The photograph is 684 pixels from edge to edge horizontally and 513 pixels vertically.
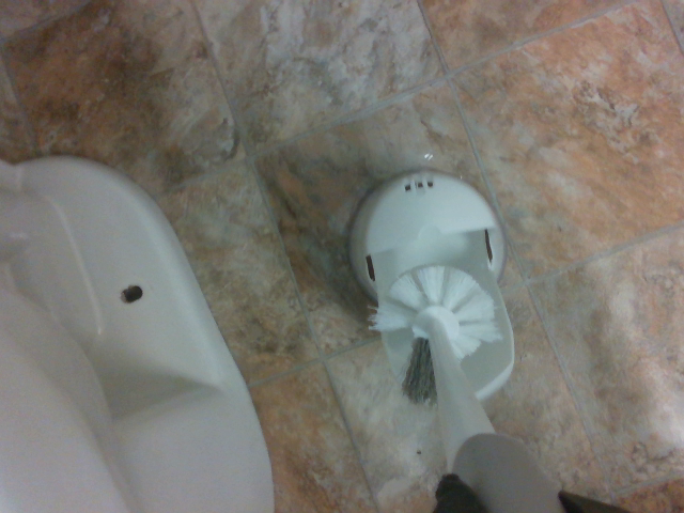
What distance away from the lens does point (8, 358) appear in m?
0.283

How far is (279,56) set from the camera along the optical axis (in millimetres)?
611

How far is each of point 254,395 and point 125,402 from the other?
0.122 m

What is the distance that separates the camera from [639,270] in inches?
22.28

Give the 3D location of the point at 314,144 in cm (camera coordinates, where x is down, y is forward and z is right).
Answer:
(-9.8, 60.5, -2.7)

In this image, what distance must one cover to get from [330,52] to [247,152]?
0.121 m

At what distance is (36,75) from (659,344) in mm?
629

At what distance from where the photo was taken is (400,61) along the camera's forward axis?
0.597m

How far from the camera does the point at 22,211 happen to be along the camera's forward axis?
0.574 meters

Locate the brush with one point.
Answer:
[440,312]

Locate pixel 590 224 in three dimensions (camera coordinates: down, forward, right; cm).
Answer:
(-2.2, 57.2, 21.6)

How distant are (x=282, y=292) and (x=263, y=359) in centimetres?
6.5

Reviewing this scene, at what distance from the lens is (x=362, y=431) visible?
59.2 centimetres

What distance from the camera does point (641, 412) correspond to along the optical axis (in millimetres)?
563

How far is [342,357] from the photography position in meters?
0.596
